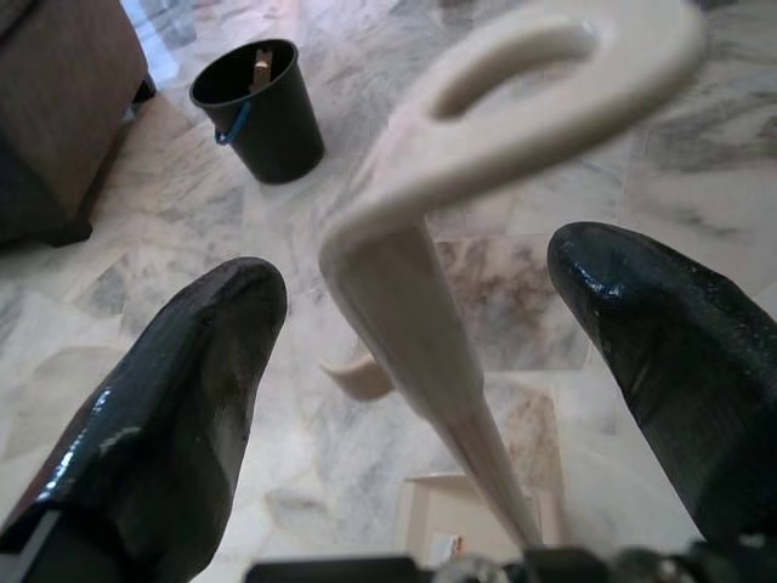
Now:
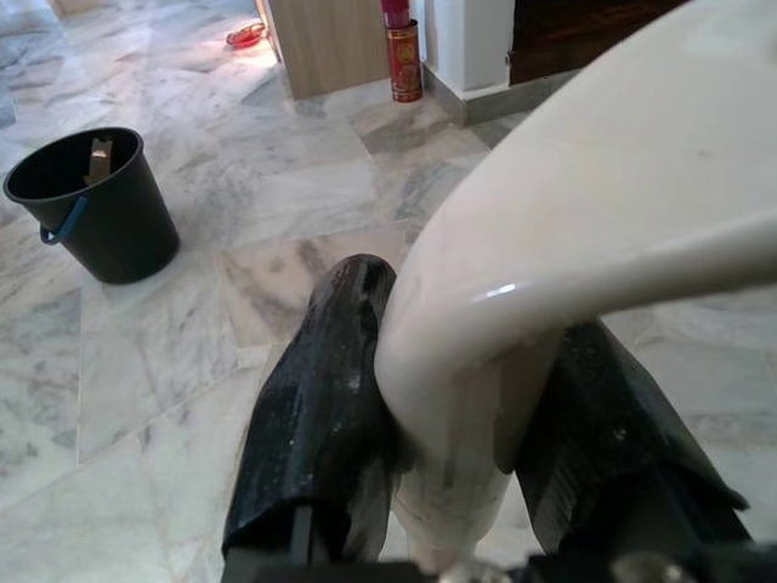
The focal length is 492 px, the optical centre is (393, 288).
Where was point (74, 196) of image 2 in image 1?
[241, 101]
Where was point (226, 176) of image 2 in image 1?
[369, 88]
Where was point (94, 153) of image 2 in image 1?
[257, 63]
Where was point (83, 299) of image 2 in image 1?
[245, 195]
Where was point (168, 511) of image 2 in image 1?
[302, 370]
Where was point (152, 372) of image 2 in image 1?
[295, 259]
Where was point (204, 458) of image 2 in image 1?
[332, 333]
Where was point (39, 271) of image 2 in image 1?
[213, 169]
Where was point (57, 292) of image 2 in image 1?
[226, 187]
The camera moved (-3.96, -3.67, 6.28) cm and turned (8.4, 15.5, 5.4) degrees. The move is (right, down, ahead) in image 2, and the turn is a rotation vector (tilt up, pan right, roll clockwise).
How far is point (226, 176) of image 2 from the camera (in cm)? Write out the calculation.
Same point in image 1: (369, 88)
Lens distortion: small
Without the rotation = (369, 88) rotated by (-8.4, -15.5, -5.4) degrees = (219, 169)
Disparity in x = 219 - 226 = -7 px, too small to triangulate
Depth: about 141.7 cm
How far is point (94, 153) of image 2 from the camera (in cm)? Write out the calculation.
Same point in image 1: (257, 63)
Lens distortion: small
Without the rotation = (257, 63) rotated by (-8.4, -15.5, -5.4) degrees = (91, 144)
Disparity in y = 144 - 153 = -9 px, too small to triangulate
Depth: about 110.1 cm
